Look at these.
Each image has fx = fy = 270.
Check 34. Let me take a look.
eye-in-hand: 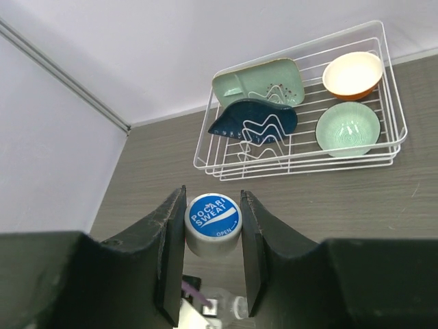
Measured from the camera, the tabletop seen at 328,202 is 52.5 centimeters away.
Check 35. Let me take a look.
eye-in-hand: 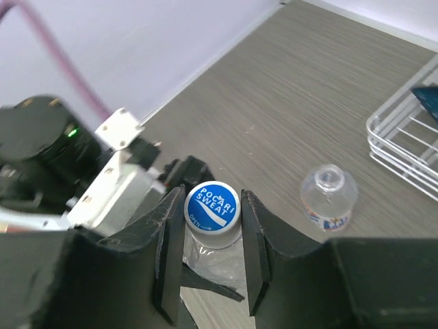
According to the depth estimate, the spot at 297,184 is 51.4 centimeters from the camera.
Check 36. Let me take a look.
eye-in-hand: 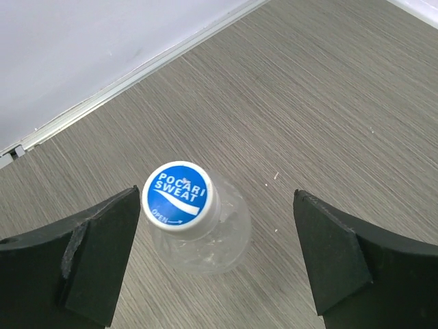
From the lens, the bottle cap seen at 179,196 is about 10.2 centimeters away.
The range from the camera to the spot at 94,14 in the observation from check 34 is 67.3 centimeters.
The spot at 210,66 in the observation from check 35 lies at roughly 73.7 centimeters from the camera.
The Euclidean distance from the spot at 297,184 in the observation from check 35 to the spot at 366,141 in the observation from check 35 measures 15.1 centimeters.
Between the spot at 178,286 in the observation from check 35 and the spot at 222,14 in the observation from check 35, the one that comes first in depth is the spot at 178,286 in the observation from check 35.
